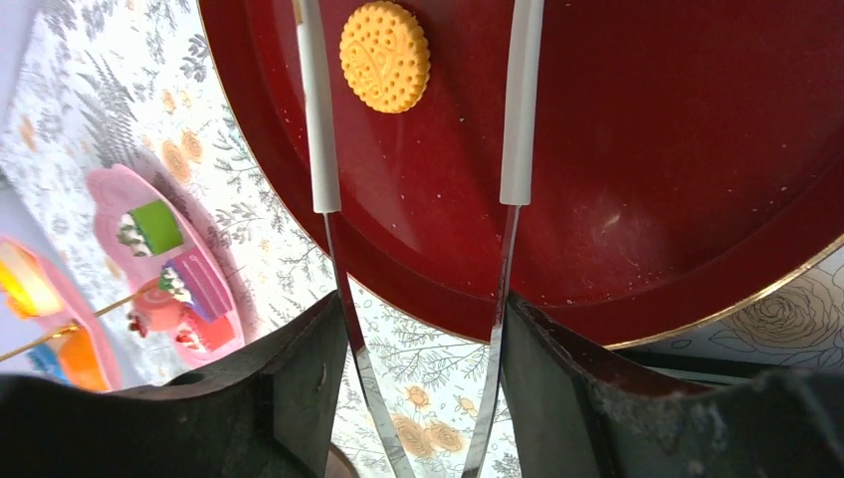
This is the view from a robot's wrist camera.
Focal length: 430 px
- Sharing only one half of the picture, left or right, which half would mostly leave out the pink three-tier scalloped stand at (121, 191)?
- Right
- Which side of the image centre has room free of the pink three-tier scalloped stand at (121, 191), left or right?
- Right
